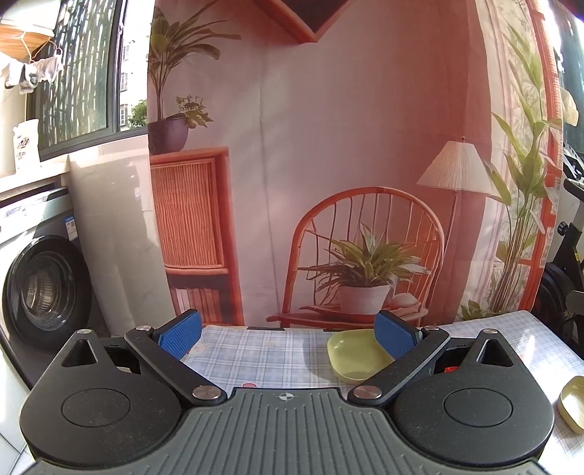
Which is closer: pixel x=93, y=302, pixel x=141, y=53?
pixel x=141, y=53
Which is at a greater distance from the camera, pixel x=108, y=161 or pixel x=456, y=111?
pixel x=108, y=161
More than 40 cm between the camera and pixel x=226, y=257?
yes
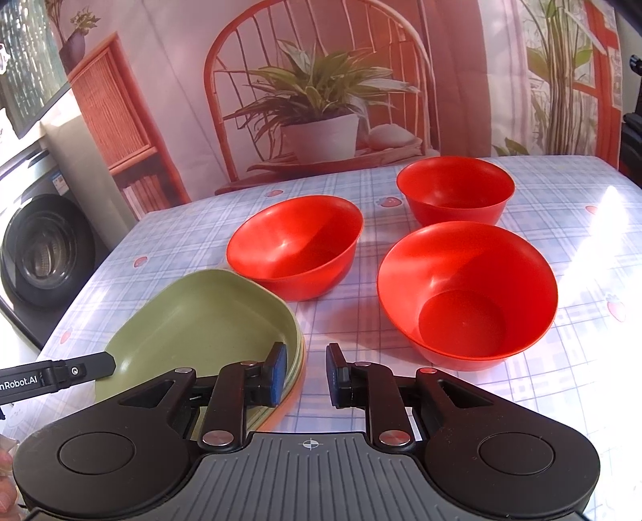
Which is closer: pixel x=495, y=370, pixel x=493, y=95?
pixel x=495, y=370
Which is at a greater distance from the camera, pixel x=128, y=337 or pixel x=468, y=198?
pixel x=468, y=198
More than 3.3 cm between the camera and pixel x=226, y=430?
yes
